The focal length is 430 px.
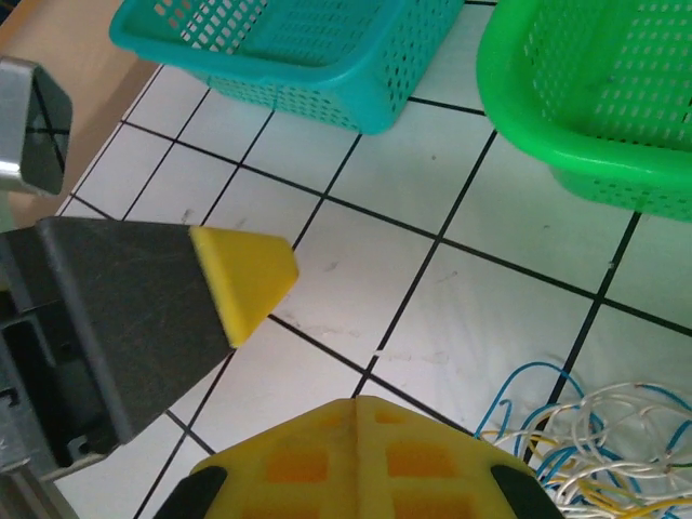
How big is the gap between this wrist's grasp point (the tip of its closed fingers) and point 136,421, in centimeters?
5.5

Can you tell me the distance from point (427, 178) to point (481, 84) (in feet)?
0.351

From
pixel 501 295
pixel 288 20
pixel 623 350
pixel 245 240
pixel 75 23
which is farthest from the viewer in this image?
pixel 75 23

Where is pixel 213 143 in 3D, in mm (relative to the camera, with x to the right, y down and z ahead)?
(-127, -116, 409)

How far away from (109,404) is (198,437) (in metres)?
0.220

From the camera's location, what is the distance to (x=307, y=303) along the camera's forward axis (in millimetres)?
306

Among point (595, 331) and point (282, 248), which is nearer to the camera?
point (282, 248)

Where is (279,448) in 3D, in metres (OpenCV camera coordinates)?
(-0.011, 0.030, 0.070)

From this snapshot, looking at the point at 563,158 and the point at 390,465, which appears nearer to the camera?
the point at 390,465

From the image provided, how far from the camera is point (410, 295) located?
0.278 meters

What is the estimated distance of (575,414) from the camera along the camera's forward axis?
22.0 cm

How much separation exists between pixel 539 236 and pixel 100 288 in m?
0.239

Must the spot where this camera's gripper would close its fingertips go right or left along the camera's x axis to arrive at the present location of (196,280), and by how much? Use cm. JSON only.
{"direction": "left", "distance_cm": 4.1}

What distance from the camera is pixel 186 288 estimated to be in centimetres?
11.0

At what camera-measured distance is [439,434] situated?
7.2 cm

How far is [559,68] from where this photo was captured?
25.3cm

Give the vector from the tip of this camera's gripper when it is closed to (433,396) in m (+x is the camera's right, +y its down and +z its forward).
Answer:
(0.049, 0.043, 0.157)

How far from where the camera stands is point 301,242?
327 millimetres

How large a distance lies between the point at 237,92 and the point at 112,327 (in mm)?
324

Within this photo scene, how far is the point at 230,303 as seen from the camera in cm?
11.4

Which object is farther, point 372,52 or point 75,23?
point 75,23

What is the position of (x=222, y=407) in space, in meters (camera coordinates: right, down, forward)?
(-0.088, 0.101, 0.302)

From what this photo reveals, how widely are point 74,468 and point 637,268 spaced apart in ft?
0.874

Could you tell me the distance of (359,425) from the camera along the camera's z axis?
76 mm

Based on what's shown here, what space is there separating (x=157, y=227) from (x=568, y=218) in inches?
9.30

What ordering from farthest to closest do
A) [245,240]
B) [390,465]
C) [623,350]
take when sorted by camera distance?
[623,350] > [245,240] > [390,465]

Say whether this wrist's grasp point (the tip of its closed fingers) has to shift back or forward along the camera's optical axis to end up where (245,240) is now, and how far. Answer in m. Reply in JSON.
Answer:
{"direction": "forward", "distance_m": 0.031}
